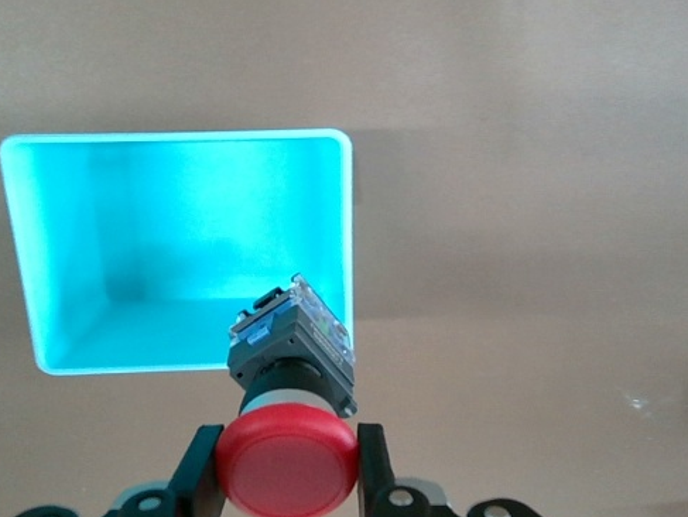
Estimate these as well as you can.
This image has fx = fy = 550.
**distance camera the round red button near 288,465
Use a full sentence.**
Relative to the camera, the round red button near 288,465 sits at a depth of 0.139m.

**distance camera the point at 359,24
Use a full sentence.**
Relative to the camera, the point at 359,24 sits at a depth of 0.279m.

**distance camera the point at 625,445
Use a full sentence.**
Relative to the camera, the point at 625,445 sits at a depth of 0.370m.

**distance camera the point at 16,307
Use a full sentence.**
Relative to the camera, the point at 16,307 sits at a depth of 0.306m.

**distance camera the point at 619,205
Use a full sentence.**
Relative to the camera, the point at 619,205 sits at a depth of 0.320m.

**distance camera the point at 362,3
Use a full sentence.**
Relative to the camera, the point at 362,3 sits at a depth of 0.276m.

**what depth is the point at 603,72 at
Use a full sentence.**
Looking through the camera, the point at 603,72 is about 0.297m away.

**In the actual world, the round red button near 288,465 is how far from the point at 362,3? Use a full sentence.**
Going straight from the round red button near 288,465 to the point at 362,3 covers 0.229m.

